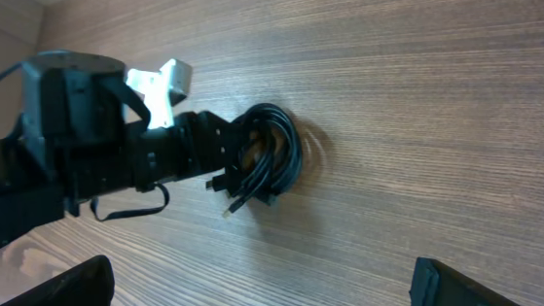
Find the distance between pixel 361,230 and pixel 226,68. Measure in inches. 11.7 in
What's the depth of pixel 226,68 in this frame in inches? The camera is 18.4 in from pixel 226,68.
What is the distance between pixel 0,119 and pixel 512,12, measured point to point in inches? ~40.3 in
